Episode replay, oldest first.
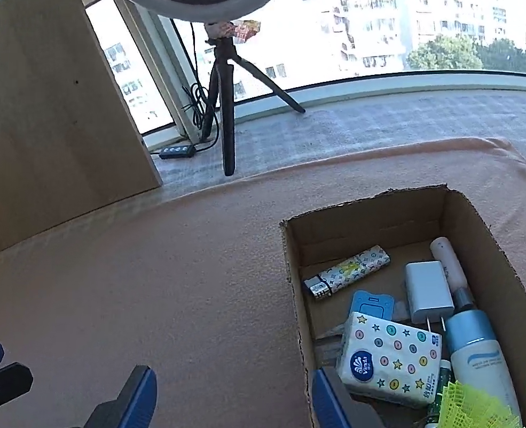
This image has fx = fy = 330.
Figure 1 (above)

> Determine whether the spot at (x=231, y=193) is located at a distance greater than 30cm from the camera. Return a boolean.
True
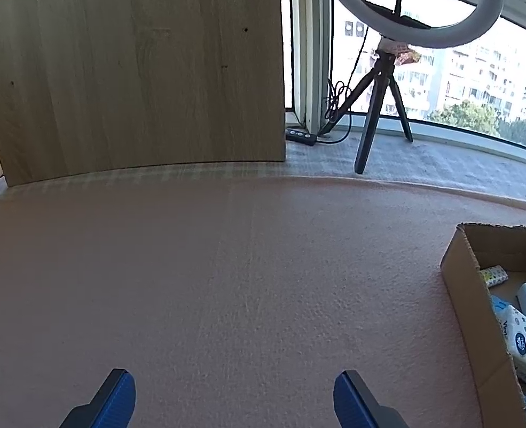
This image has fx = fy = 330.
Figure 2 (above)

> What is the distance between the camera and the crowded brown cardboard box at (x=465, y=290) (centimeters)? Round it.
27
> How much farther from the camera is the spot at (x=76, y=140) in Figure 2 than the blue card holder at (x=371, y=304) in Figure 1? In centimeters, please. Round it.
24
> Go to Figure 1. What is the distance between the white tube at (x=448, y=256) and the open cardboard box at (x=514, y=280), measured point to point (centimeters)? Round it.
7
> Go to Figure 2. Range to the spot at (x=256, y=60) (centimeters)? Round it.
44
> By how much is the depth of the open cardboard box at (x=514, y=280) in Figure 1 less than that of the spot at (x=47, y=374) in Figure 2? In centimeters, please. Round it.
5
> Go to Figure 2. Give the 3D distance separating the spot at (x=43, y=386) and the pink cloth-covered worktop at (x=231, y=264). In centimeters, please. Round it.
23
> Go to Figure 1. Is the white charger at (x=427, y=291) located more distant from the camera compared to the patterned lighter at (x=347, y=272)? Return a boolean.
False
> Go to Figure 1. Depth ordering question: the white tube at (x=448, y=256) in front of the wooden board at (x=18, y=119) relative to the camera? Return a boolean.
True
